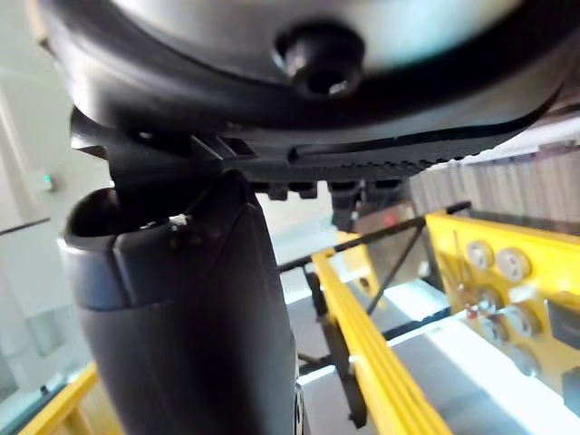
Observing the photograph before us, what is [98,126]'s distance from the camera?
0.06 meters

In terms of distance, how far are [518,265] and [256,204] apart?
921 millimetres

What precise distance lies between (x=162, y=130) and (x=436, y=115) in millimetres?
59

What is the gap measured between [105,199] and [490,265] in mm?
1034

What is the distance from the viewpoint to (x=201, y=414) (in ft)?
0.20

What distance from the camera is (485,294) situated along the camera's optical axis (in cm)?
90.8

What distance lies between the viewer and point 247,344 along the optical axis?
0.220 feet

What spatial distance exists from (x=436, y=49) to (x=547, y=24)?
1.9 cm

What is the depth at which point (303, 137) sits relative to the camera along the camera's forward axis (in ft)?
0.20

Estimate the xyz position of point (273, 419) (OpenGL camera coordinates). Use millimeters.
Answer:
(-6, -55, -77)

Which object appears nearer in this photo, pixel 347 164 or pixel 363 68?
pixel 363 68

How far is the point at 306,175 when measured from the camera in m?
0.09

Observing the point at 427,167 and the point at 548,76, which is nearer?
the point at 548,76

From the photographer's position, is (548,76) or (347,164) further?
(347,164)

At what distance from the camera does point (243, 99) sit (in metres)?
0.05

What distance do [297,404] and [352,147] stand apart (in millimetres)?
93

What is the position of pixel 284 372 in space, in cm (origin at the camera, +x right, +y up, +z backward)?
(-0.3, -4.5, -8.1)

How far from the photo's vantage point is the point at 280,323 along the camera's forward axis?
0.08 meters

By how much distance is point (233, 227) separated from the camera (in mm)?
65

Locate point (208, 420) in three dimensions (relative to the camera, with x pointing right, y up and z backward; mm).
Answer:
(-20, -46, -63)

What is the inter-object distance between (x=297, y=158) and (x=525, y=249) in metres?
0.89
